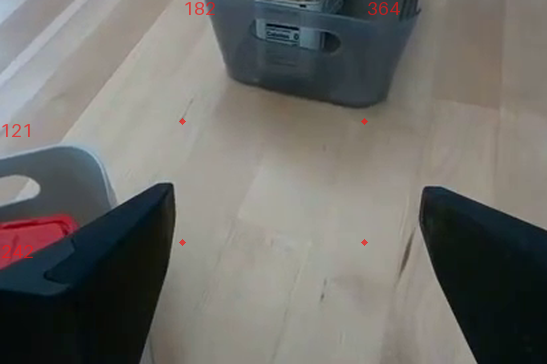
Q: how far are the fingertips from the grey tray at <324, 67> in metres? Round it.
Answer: Approx. 0.18 meters
